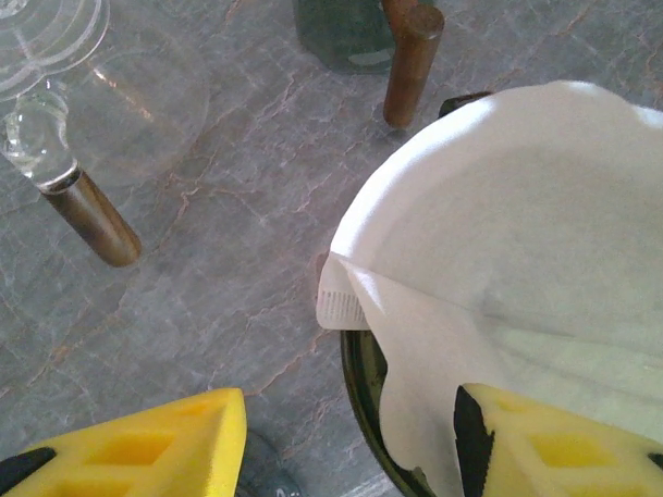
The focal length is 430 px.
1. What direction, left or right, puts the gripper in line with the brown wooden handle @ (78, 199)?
Left.
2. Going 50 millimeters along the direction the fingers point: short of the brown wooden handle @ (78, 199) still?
Yes.
